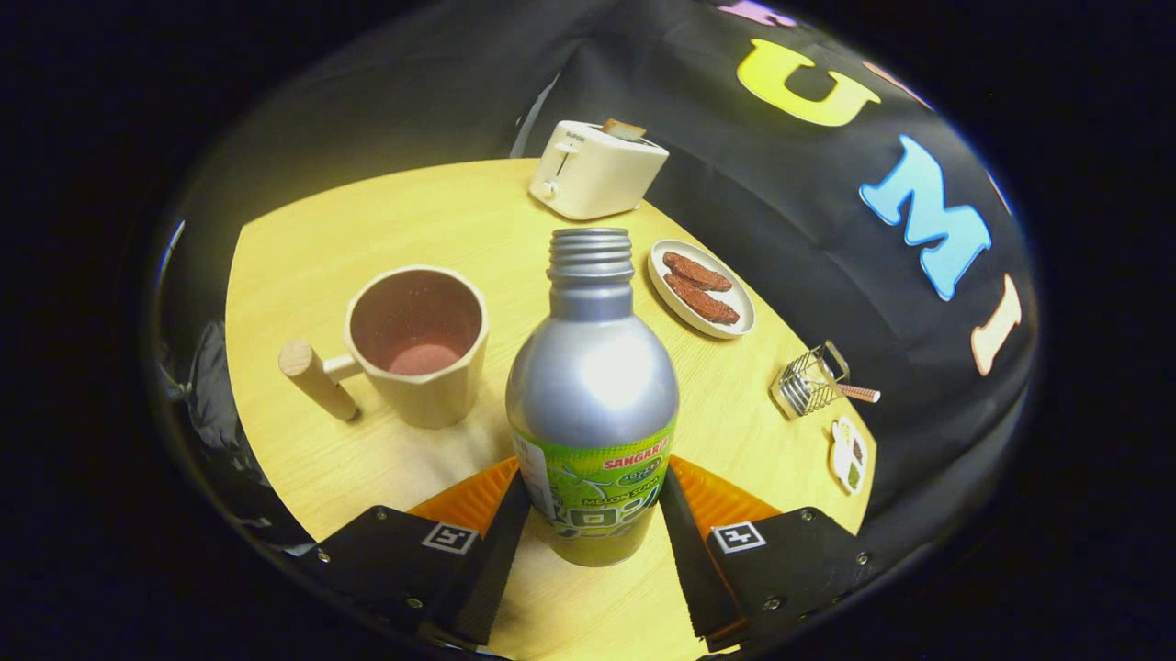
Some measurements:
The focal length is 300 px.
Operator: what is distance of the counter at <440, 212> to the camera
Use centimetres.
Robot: 36.0 centimetres
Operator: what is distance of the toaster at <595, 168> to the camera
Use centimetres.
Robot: 33.7 centimetres
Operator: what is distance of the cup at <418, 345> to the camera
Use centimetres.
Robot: 19.5 centimetres
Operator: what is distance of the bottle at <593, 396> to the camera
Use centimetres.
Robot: 8.2 centimetres
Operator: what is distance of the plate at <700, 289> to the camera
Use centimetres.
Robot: 40.0 centimetres
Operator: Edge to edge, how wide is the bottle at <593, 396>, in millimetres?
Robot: 54 millimetres
